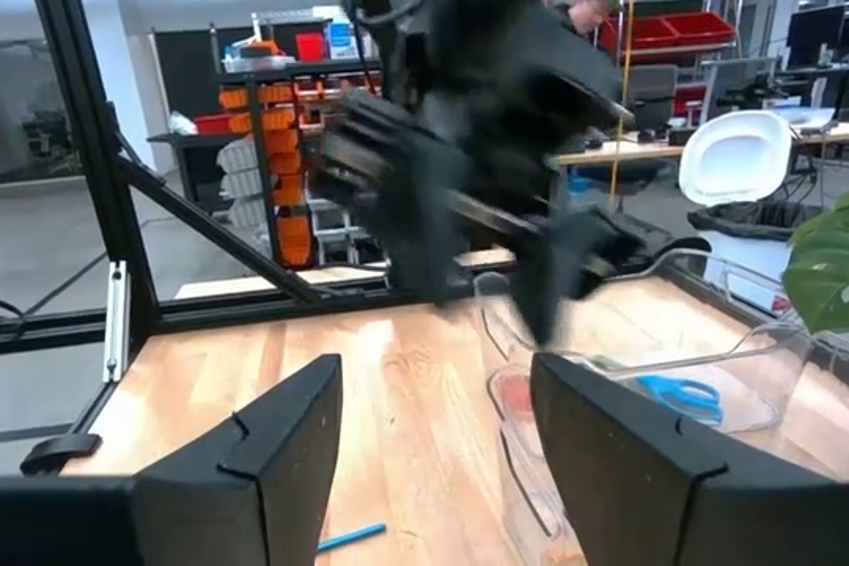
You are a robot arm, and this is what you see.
<question>If the end effector travels 60 cm straight along where it's pointed, does it stop short of the blue scissors at x=689, y=395?</question>
<answer>nope</answer>
<question>Which direction and how far sideways to align the fingertips with the blue scissors at x=689, y=395 in cm? Round it. Just the number. Count right as positive.</question>
<answer>26</answer>
<question>The blue scissors at x=689, y=395 relative to the end effector axis, up/down, as seen from the wrist camera in cm? Round it. Just the number. Positive means down.</question>
<answer>20</answer>
